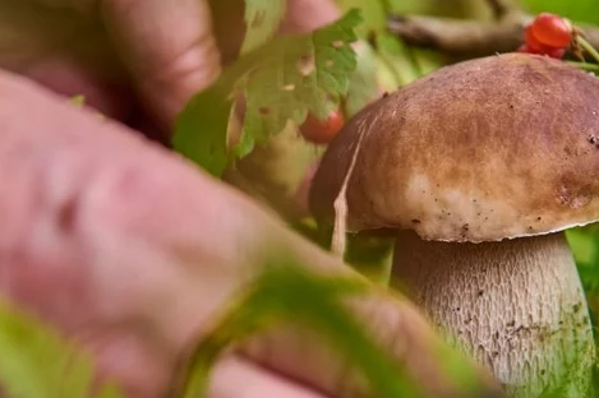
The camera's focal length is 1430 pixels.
Question: Quick one: depth of the spot at pixel (557, 199)?
Answer: Approximately 0.331 metres

Question: closer to camera: the spot at pixel (160, 364) or the thick white mushroom stem at (505, 306)?
Answer: The spot at pixel (160, 364)

Question: So how far away from us is the mushroom at (493, 202) in this picture?
Answer: Approximately 0.330 metres

